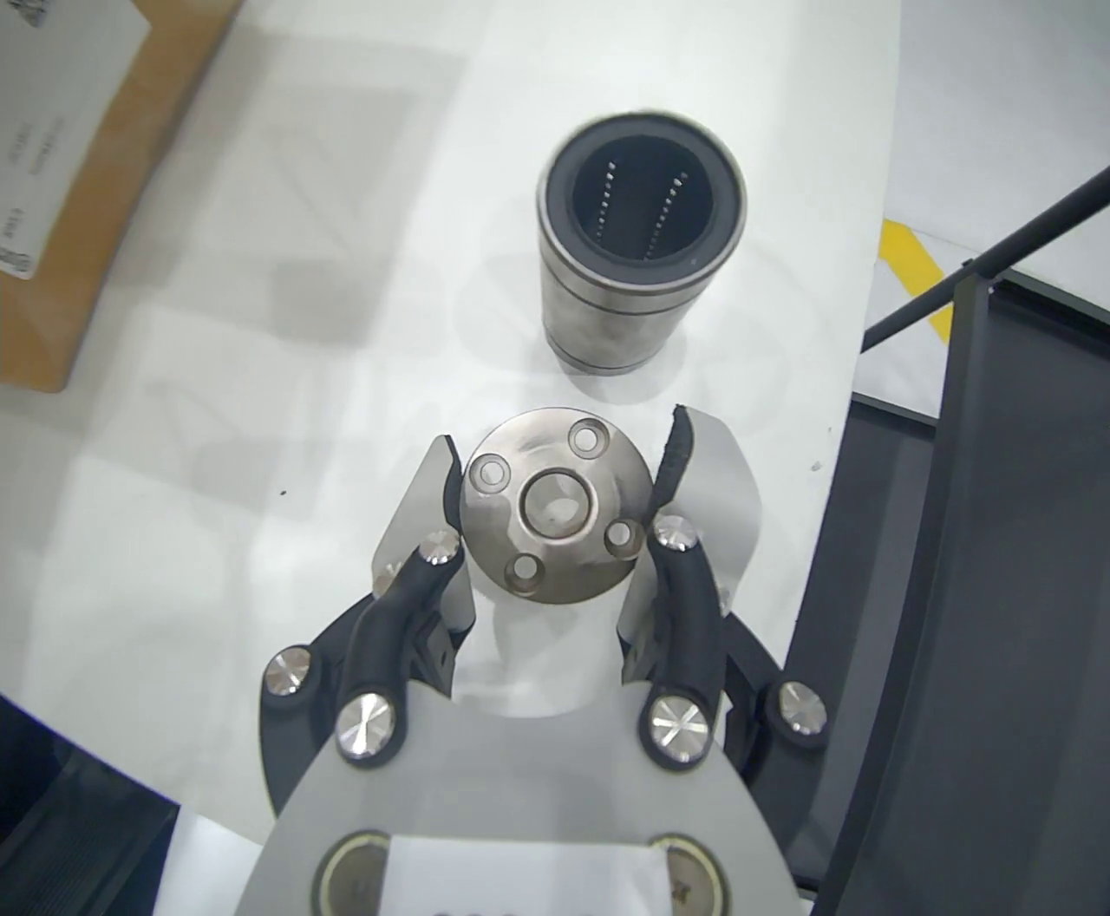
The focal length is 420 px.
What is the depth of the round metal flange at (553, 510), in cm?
12.1
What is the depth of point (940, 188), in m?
0.785
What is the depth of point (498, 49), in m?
0.184
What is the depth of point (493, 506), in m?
0.122
